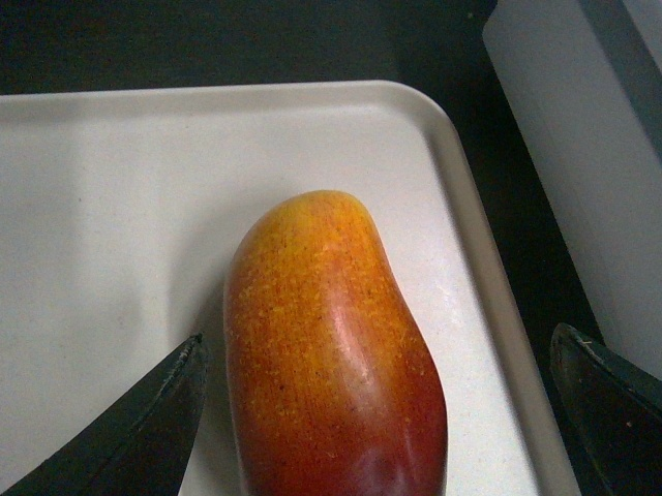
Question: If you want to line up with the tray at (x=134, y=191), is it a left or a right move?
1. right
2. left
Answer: 2

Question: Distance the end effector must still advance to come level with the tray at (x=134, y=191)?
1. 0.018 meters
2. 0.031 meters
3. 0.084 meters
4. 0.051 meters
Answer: 3

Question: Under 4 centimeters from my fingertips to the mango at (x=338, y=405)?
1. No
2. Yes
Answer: 2

